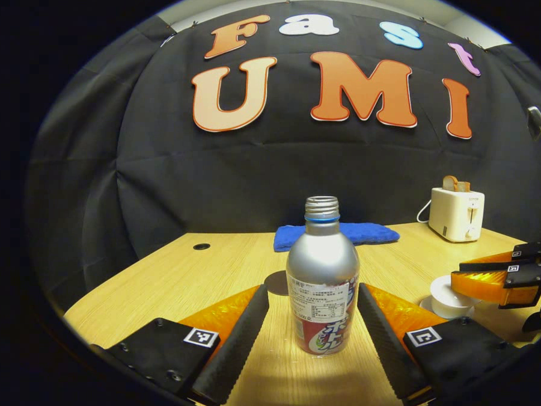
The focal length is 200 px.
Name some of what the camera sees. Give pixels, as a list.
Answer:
- teacup [445, 297]
- silver water bottle [322, 282]

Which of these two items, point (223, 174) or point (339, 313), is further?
point (223, 174)

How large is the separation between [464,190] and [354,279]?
1.607ft

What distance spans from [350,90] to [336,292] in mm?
521

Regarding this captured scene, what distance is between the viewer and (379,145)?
0.430 metres

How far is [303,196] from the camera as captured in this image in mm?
506

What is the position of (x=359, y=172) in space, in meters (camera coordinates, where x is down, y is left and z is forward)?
(-0.095, -0.233, 0.463)

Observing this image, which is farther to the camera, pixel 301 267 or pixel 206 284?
pixel 206 284

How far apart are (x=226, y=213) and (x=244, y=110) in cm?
33.3

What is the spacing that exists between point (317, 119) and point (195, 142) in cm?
34.5

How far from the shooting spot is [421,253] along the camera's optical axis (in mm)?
296

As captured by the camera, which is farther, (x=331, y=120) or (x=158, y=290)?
(x=331, y=120)

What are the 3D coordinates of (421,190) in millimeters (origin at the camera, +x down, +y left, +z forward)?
(-47, -468, 468)

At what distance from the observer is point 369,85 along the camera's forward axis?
37.8 cm

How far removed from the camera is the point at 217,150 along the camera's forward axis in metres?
0.503

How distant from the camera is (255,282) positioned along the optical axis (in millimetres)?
300

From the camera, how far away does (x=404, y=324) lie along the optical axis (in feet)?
0.213

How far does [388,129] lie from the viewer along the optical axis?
41.0 centimetres
